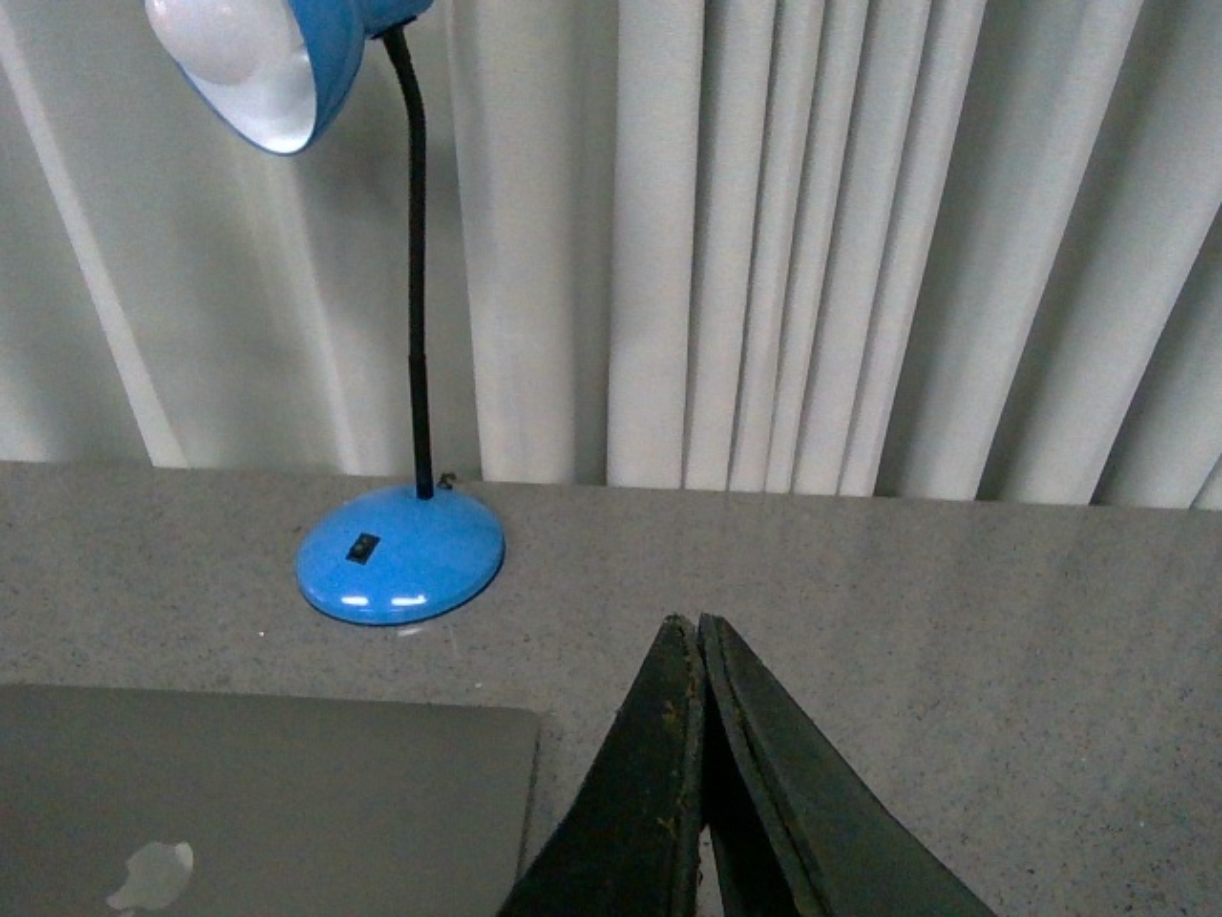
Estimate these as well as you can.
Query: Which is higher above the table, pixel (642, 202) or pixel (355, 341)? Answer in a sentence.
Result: Pixel (642, 202) is higher.
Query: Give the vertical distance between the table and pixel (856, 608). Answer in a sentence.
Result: It's 0 centimeters up.
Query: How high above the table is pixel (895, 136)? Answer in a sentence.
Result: It's 27 centimeters up.
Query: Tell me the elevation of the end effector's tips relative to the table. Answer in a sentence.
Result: The tips are 26 centimeters up.
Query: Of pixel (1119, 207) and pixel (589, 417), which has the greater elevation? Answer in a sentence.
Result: It's pixel (1119, 207).
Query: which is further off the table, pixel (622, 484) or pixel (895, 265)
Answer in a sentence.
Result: It's pixel (895, 265).
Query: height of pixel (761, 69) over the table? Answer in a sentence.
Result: It's 31 centimeters up.
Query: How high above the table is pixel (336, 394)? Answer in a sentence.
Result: Its height is 8 centimeters.
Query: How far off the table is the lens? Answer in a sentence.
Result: The camera is at 34 centimeters.
